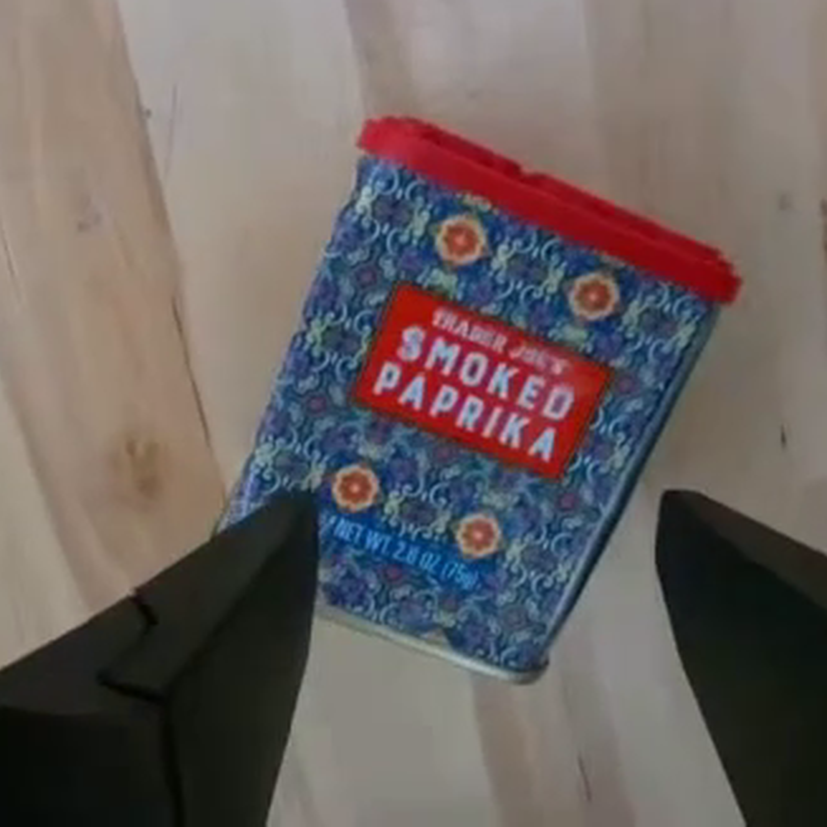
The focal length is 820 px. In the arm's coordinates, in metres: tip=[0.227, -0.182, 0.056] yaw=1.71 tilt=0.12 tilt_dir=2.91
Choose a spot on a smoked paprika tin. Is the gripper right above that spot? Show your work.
Smoked paprika tin: at (509, 309)
Going straight down, the gripper lands at: (475, 460)
Gap right in the image ≈ 0.004 m
Gap up in the image ≈ 0.025 m
Image right, in the arm's axes = (cos(yaw), sin(yaw)) = (cos(1.71), sin(1.71)) = (-0.139, 0.990)
Image up, in the arm's axes = (-sin(yaw), cos(yaw)) = (-0.990, -0.139)
Move = gap right × image right + gap up × image up = 0.004 × (-0.139, 0.990) + 0.025 × (-0.990, -0.139) = (-0.025, 0.000) m
Goal = tip + move = (0.227, -0.182) + (-0.025, 0.000) = (0.202, -0.182) m
Distance to move = √((-0.025)² + 0.000²) = 0.025 m
Lined up (within 0.02 m)? 0.025 ≥ 0.02, so no
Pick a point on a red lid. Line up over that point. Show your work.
Red lid: at (398, 140)
Going straight down, the gripper lands at: (475, 460)
Gap right in the image ≈ -0.012 m
Gap up in the image ≈ 0.050 m
Image right, in the arm's axes = (cos(yaw), sin(yaw)) = (cos(1.71), sin(1.71)) = (-0.139, 0.990)
Image up, in the arm's axes = (-sin(yaw), cos(yaw)) = (-0.990, -0.139)
Move = gap right × image right + gap up × image up = -0.012 × (-0.139, 0.990) + 0.050 × (-0.990, -0.139) = (-0.048, -0.019) m
Goal = tip + move = (0.227, -0.182) + (-0.048, -0.019) = (0.179, -0.201) m
Distance to move = √((-0.048)² + (-0.019)²) = 0.052 m
Lined up already (within 0.02 m)? 0.052 ≥ 0.02, so no
